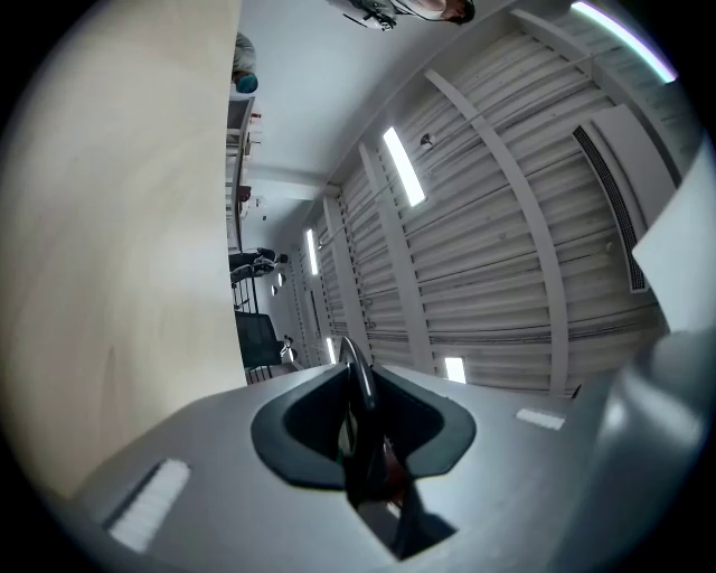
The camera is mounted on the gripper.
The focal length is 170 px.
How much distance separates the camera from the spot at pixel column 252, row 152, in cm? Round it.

Its depth is about 240 cm.

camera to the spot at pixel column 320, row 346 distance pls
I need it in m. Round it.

Roughly 4.93 m from the viewpoint.

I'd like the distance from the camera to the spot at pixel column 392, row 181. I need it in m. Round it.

2.61 m from the camera.

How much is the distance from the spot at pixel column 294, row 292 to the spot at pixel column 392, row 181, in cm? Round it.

~422 cm

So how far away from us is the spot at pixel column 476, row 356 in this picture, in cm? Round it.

It's roughly 184 cm from the lens.

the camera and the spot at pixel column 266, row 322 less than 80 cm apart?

no

